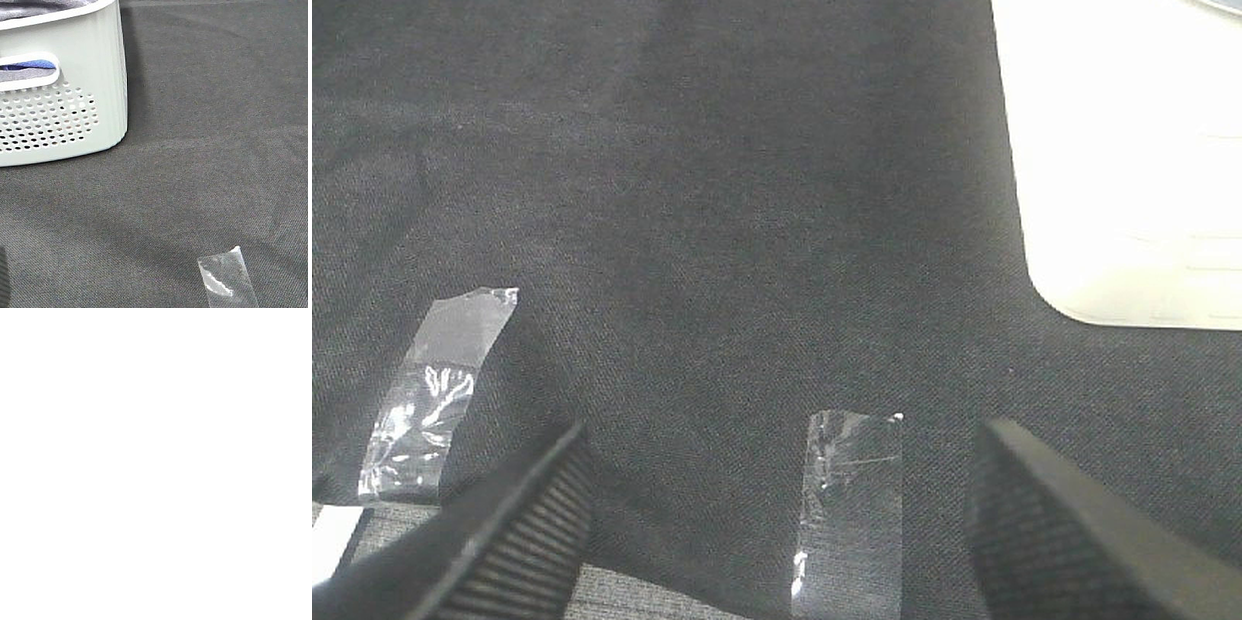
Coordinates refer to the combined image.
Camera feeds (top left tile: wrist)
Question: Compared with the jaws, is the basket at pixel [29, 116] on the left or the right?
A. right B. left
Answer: B.

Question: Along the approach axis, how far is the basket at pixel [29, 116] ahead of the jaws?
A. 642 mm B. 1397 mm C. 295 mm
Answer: C.

